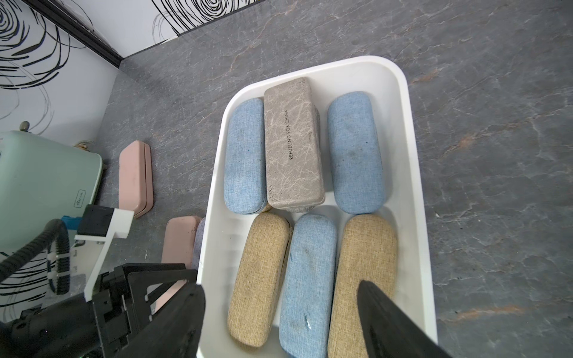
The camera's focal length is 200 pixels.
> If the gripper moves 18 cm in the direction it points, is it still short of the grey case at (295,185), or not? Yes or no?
no
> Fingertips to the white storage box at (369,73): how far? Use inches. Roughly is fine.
~10 in
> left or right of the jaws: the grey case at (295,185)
right
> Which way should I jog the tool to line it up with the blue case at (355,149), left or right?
right
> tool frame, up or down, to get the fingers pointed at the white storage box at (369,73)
up
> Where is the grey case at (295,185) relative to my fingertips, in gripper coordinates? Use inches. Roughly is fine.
1 in right; 1 in down; 6 in forward
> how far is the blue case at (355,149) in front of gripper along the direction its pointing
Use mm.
~181 mm
